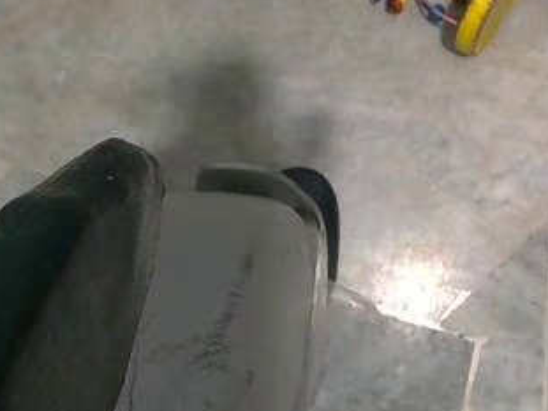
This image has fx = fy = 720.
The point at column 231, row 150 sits 63.9 cm from the camera.
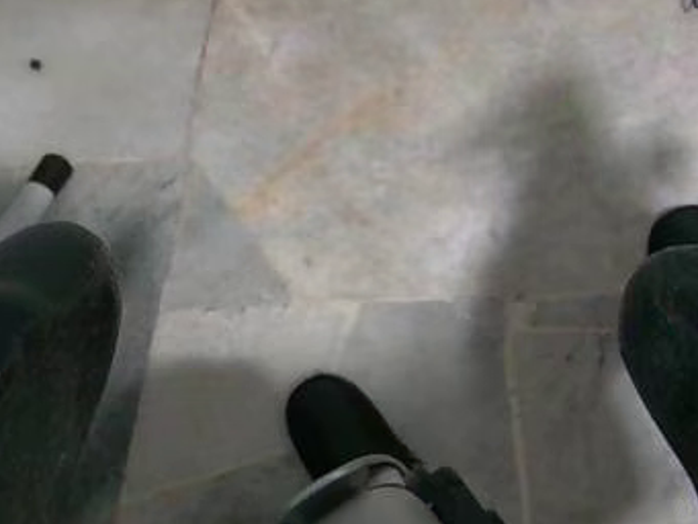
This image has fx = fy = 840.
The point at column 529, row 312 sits 65.8 cm from the camera.
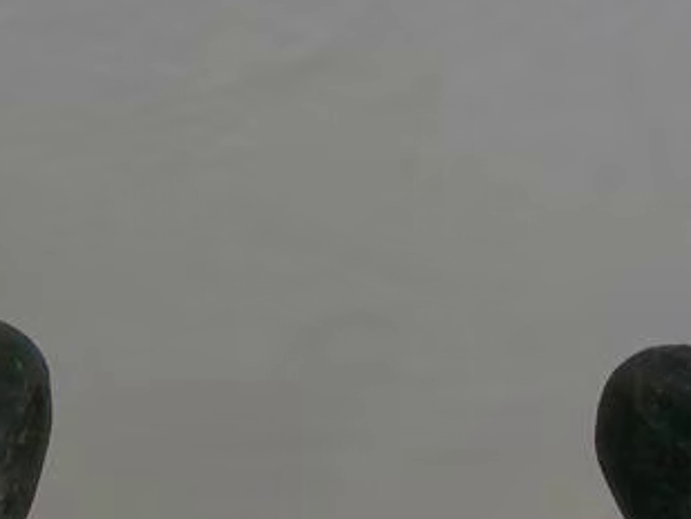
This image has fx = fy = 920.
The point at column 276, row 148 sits 29.2 cm from the camera.
